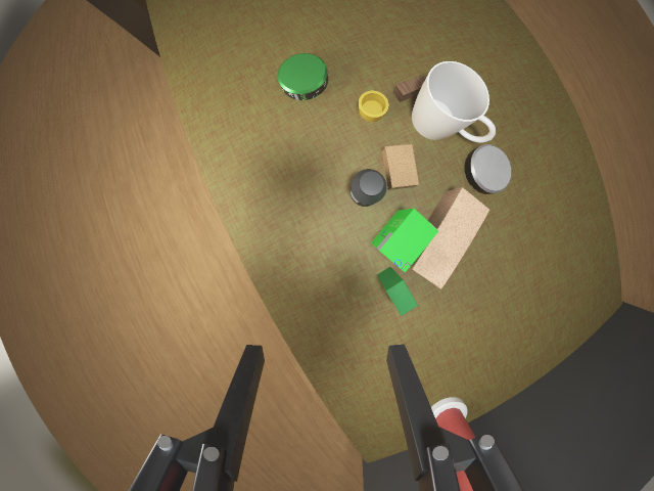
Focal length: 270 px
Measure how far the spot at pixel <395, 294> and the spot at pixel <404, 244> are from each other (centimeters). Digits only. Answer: 6.5
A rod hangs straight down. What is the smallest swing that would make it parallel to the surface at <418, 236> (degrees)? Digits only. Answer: 90
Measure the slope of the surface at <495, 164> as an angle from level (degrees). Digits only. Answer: 0
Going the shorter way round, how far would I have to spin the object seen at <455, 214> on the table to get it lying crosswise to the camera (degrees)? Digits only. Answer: 57
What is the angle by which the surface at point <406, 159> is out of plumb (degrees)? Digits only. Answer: 90
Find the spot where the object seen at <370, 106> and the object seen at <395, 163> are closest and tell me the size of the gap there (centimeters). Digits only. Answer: 5.2
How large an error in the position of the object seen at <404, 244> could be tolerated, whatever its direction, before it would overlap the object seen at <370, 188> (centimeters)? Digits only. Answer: 3.7
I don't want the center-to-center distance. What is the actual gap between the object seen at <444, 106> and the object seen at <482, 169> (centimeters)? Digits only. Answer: 1.1
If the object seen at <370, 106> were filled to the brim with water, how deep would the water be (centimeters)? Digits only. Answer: 2.6
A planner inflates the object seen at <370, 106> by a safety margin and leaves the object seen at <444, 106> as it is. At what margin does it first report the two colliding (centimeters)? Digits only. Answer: 4.2
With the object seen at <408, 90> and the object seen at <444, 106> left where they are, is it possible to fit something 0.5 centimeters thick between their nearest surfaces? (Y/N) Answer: Y
